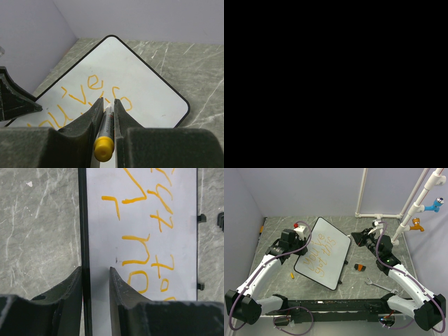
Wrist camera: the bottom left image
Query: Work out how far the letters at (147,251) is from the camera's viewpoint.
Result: roughly 0.192 m
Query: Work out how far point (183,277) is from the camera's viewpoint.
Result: roughly 0.236 m
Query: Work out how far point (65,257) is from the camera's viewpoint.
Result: roughly 0.314 m
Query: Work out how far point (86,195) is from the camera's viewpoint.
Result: roughly 0.148 m
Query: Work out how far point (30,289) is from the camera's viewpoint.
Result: roughly 0.304 m
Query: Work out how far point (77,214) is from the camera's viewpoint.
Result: roughly 0.315 m
